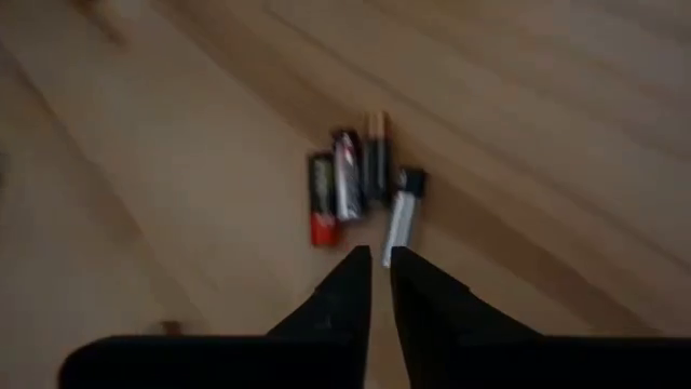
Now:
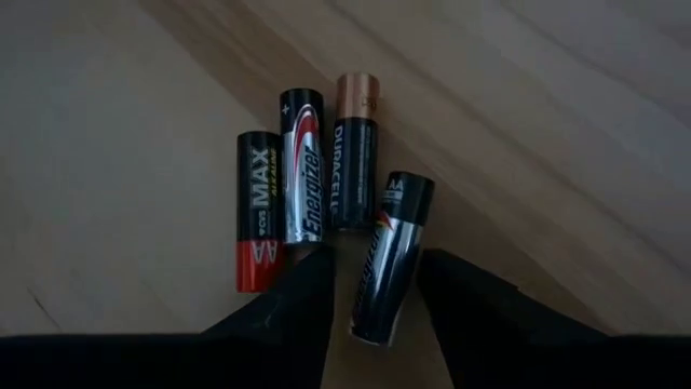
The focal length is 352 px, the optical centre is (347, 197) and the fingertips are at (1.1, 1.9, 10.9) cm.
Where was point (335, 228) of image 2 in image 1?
[366, 204]
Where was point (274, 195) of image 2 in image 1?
[330, 188]
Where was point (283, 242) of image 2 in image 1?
[336, 215]
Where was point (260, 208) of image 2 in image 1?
[322, 195]
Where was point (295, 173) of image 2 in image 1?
[341, 175]
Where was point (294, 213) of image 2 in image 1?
[341, 198]
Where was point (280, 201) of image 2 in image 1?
[333, 191]
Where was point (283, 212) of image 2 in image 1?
[335, 197]
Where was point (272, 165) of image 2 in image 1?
[328, 172]
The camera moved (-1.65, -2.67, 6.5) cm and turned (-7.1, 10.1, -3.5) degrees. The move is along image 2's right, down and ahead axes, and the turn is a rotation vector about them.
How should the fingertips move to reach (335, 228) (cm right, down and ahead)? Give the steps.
Match in image 1: (366, 204)
Lens distortion: small
Without the rotation = (366, 204) rotated by (7.1, -10.1, 3.5) degrees = (304, 159)
Shift in y = 159 − 228 = -69 px
Pixels from centre = 159 − 197 = -38 px
Depth = (focal length × move down − pixels from centre × move ahead) ÷ shift = (352 × (-2.67) − (-38) × 6.5) ÷ (-69) = (-939.84 − (-247)) ÷ (-69) = -692.84 ÷ (-69) = 10.0 cm
Right of the camera = (x − centre x) × depth ÷ focal length = (335 − 347) × 10.0 ÷ 352 = -0.3 cm
Down from the camera = (y − centre y) × depth ÷ focal length = (228 − 197) × 10.0 ÷ 352 = 0.9 cm
From the fingertips = (right, down, depth) − fingertips = (-0.3, 0.9, 10.0) − (1.1, 1.9, 10.9) = (-1.4, -1.0, -0.9) cm
Is that point where the fingertips would close? maybe
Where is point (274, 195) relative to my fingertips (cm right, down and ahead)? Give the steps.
Match in image 1: (330, 188)
Lens distortion: small
Without the rotation = (330, 188) rotated by (7.1, -10.1, 3.5) degrees = (268, 140)
Shift in y = 140 − 195 = -55 px
Pixels from centre = 140 − 197 = -57 px
Depth = (focal length × move down − pixels from centre × move ahead) ÷ shift = (352 × (-2.67) − (-57) × 6.5) ÷ (-55) = (-939.84 − (-370.5)) ÷ (-55) = -569.34 ÷ (-55) = 10.4 cm
Right of the camera = (x − centre x) × depth ÷ focal length = (274 − 347) × 10.4 ÷ 352 = -2.2 cm
Down from the camera = (y − centre y) × depth ÷ focal length = (195 − 197) × 10.4 ÷ 352 = -0.1 cm
From the fingertips = (right, down, depth) − fingertips = (-2.2, -0.1, 10.4) − (1.1, 1.9, 10.9) = (-3.3, -2.0, -0.5) cm
Is that point where the fingertips would close? no
